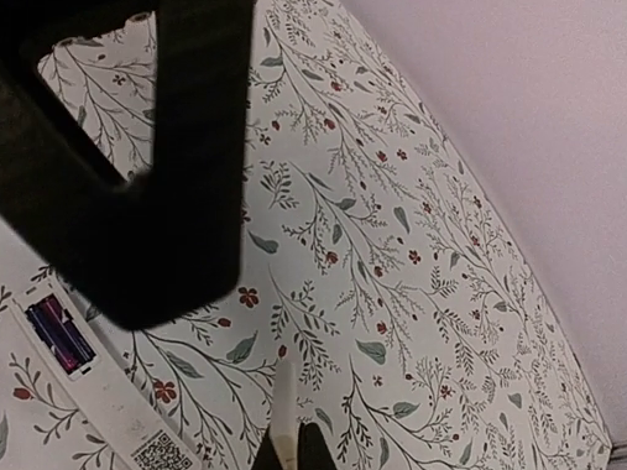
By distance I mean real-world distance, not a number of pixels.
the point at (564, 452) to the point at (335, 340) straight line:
401 millimetres
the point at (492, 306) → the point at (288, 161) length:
302 millimetres
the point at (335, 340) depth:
337 millimetres
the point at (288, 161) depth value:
397 millimetres
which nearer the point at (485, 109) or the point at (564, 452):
The point at (564, 452)
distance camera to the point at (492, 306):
482 millimetres
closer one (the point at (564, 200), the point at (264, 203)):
The point at (264, 203)
